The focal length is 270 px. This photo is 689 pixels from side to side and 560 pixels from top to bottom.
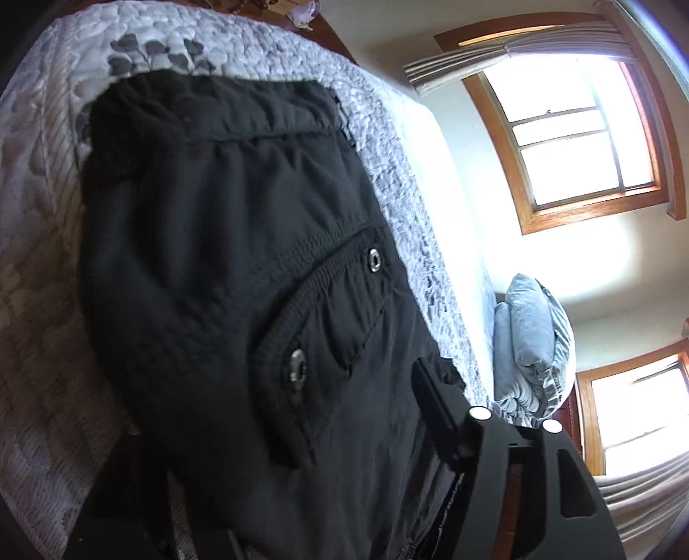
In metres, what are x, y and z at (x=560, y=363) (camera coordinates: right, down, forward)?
(1.011, 0.323, 0.917)

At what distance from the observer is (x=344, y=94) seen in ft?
1.053

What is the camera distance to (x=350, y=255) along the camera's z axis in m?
0.121

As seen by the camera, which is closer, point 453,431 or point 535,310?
point 453,431

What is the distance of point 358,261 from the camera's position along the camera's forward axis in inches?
4.95

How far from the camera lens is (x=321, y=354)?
0.327 feet

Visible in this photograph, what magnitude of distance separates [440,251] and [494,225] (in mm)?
1504

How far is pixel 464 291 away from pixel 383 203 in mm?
568

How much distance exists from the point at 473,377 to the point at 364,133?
2.319 feet

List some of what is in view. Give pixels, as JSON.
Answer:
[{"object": "bed", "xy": [39, 302]}]

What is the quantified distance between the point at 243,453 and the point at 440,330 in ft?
1.477

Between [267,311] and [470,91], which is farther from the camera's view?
[470,91]

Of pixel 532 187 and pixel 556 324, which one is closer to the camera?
pixel 556 324

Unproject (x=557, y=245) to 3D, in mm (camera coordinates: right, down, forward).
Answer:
(1690, -391, 1597)

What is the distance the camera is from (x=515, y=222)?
1.662m

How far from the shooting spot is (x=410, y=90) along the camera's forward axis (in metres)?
1.377

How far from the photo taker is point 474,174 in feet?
5.216

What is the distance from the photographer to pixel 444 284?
22.26 inches
